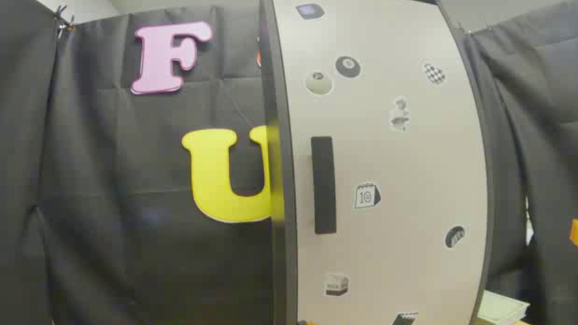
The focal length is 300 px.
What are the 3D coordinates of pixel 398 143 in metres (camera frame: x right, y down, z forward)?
(0.183, -0.037, 0.473)

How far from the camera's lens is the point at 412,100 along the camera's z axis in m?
0.49

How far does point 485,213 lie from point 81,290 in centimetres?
108.9

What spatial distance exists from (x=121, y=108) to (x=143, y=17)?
52.5 centimetres

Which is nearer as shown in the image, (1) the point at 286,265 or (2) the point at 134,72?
(1) the point at 286,265

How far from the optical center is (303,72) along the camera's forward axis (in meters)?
0.47

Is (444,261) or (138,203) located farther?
(138,203)

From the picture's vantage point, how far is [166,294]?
76.4cm

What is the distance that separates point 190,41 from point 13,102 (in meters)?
0.70

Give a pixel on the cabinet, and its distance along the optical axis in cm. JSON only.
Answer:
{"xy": [381, 167], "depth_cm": 46.5}

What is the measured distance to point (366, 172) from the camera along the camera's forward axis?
18.14 inches

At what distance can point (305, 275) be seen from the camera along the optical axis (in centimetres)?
43.1

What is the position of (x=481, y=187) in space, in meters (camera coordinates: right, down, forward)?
(0.363, 0.043, 0.472)

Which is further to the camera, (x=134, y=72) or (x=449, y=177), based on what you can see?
(x=134, y=72)

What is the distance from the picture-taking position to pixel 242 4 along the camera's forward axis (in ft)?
3.68

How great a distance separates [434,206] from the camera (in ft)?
1.54

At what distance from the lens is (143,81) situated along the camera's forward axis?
945 millimetres

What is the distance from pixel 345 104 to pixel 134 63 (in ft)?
2.89
